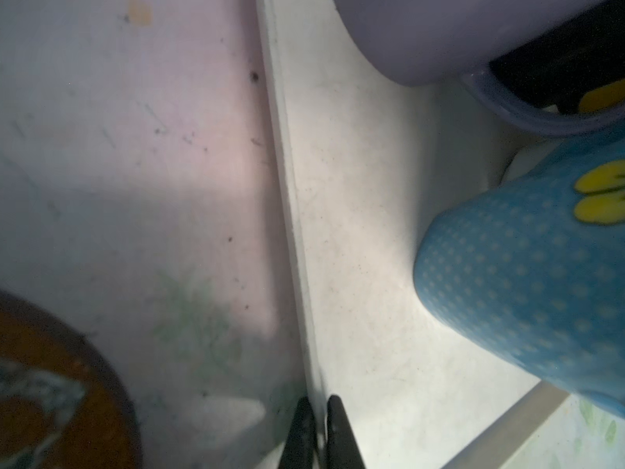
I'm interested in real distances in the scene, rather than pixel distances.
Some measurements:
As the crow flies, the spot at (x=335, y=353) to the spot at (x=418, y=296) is 5 centimetres.
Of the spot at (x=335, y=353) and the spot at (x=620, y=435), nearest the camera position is the spot at (x=335, y=353).
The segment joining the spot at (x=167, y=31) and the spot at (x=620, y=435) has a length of 54 centimetres.
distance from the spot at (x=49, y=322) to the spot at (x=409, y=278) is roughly 12 centimetres
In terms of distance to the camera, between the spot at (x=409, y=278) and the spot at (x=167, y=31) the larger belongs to the spot at (x=409, y=278).
